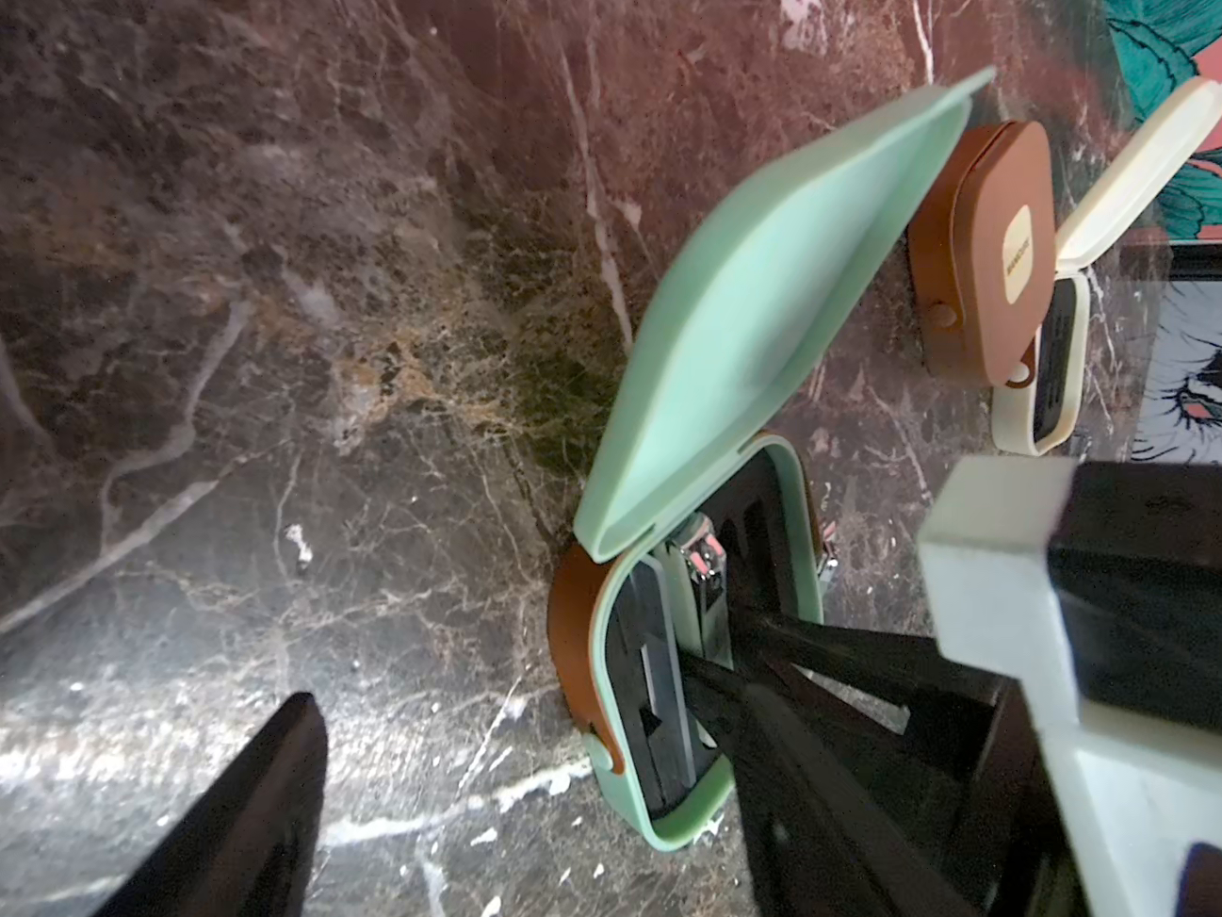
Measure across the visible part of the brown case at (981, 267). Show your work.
True span ~ 12.0 cm
Edge pixels: (977, 127), (985, 385)
Span in the image = sqrt((985 - 977)**2 + (385 - 127)**2) = 258 px
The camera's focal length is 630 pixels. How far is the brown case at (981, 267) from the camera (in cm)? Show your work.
Depth = focal length * true span / span in the image = 630 * 12.0 / 258 = 29.3 cm
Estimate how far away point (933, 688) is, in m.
0.167
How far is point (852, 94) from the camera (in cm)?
26.2
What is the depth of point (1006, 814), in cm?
13.9
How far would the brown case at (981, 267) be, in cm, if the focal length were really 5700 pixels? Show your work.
Depth = focal length * true span / span in the image = 5700 * 12.0 / 258 = 265.1 cm
